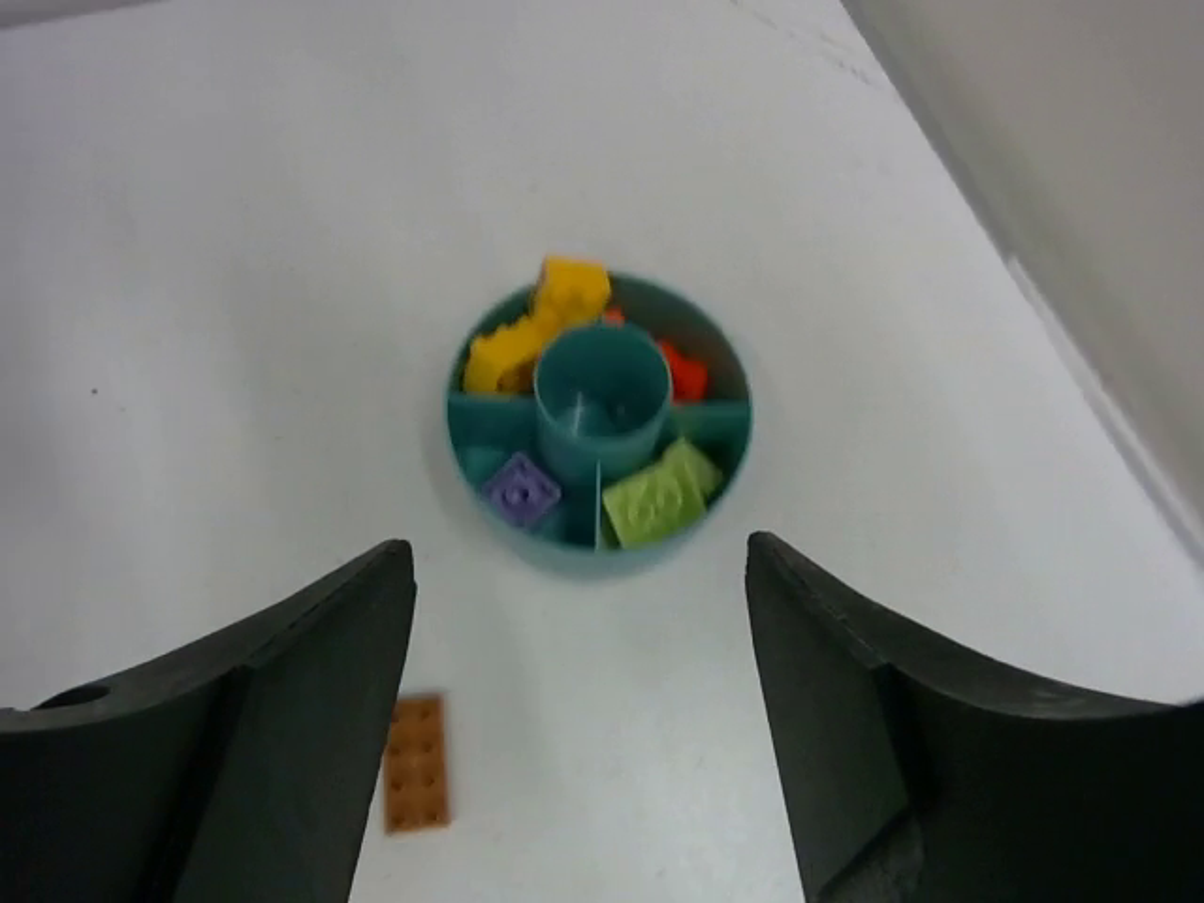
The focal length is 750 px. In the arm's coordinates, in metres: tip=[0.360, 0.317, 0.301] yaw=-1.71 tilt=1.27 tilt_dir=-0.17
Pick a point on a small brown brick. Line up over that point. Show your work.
Small brown brick: at (416, 762)
Where the gripper would land: (546, 686)
Offset right in the image ≈ -0.065 m
Offset up in the image ≈ -0.037 m
Image right, in the arm's axes = (cos(yaw), sin(yaw)) = (cos(-1.71), sin(-1.71)) = (-0.139, -0.990)
Image up, in the arm's axes = (-sin(yaw), cos(yaw)) = (0.990, -0.139)
Move = offset right * image right + offset up * image up = -0.065 * (-0.139, -0.990) + (-0.037) * (0.990, -0.139) = (-0.028, 0.069) m
Goal = tip + move = (0.360, 0.317) + (-0.028, 0.069) = (0.332, 0.386) m
Distance to move = sqrt((-0.028)^2 + 0.069^2) = 0.074 m
Lined up already (within 0.02 m)? 0.074 >= 0.02, so no
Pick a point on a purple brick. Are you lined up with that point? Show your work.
Purple brick: at (520, 490)
Where the gripper would land: (546, 686)
Offset right in the image ≈ -0.017 m
Offset up in the image ≈ 0.093 m
Image right, in the arm's axes = (cos(yaw), sin(yaw)) = (cos(-1.71), sin(-1.71)) = (-0.139, -0.990)
Image up, in the arm's axes = (-sin(yaw), cos(yaw)) = (0.990, -0.139)
Move = offset right * image right + offset up * image up = -0.017 * (-0.139, -0.990) + 0.093 * (0.990, -0.139) = (0.094, 0.004) m
Goal = tip + move = (0.360, 0.317) + (0.094, 0.004) = (0.454, 0.321) m
Distance to move = sqrt(0.094^2 + 0.004^2) = 0.094 m
Lined up (within 0.02 m)? 0.094 >= 0.02, so no
